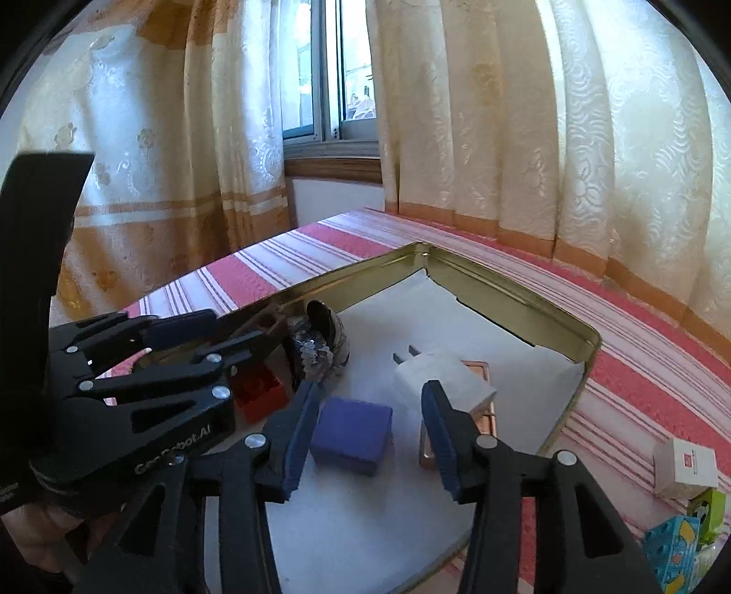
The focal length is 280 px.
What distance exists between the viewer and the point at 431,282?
284 mm

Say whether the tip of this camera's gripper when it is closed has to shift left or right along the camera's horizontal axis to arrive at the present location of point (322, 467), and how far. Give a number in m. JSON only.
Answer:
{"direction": "left", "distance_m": 0.028}

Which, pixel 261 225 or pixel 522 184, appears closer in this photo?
pixel 522 184

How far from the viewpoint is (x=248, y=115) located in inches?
22.84

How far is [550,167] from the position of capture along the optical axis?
285mm

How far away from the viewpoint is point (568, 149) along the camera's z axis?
0.802 feet

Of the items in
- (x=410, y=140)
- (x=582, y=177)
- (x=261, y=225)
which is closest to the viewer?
(x=582, y=177)

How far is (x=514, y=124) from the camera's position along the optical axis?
11.04 inches

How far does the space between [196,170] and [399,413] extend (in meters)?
1.057

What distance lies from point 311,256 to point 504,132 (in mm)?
335

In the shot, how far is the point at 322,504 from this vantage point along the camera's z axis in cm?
12.4

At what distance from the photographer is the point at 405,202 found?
508mm

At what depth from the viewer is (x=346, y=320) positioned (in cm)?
24.4

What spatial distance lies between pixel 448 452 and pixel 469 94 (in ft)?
1.456

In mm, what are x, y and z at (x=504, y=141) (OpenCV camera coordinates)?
(193, -248, 311)

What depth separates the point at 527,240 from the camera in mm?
370

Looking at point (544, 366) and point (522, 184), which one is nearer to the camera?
point (544, 366)

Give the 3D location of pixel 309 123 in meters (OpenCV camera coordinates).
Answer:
(-0.188, -0.607, 0.723)

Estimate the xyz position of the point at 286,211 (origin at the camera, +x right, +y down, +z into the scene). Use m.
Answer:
(-0.266, -0.333, 0.838)

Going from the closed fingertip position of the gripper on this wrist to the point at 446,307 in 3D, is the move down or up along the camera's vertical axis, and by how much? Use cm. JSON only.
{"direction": "up", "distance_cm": 4.3}

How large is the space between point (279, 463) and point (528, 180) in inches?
16.68

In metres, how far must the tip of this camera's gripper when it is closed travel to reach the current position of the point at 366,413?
0.028

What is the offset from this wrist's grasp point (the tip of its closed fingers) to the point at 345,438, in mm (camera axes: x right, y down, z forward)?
(-14, 28, 8)

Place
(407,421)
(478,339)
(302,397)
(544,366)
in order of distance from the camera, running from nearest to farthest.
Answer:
(302,397) < (407,421) < (544,366) < (478,339)

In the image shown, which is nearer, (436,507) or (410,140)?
(436,507)

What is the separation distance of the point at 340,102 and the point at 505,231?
64.1 centimetres

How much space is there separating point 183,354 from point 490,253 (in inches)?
15.57
